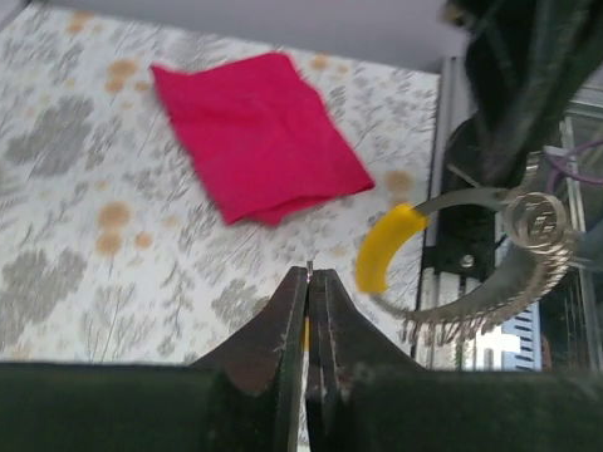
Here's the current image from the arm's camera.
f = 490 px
Give me the range from the camera to the spot at [552, 131]. Answer in centimetres. Format: JSON -> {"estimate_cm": 18.7}
Quick one: depth of the spot at [548, 82], in centimetres? Format: JSON -> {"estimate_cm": 18.2}
If I'm looking through this camera, how far away is the spot at [528, 354], in centimetres? Format: JSON -> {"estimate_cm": 50.1}
Find the real distance, not the image one, between the spot at [73, 9] and the spot at [528, 354]. Answer in centimetres. Format: JSON -> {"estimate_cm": 91.1}
